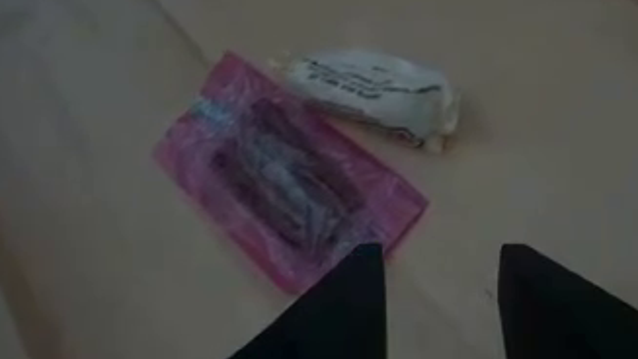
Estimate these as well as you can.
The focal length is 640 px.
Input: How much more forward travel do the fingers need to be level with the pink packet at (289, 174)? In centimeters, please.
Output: 12
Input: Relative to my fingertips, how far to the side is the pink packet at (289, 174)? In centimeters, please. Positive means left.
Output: 5
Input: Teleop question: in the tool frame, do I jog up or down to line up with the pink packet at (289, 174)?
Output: down
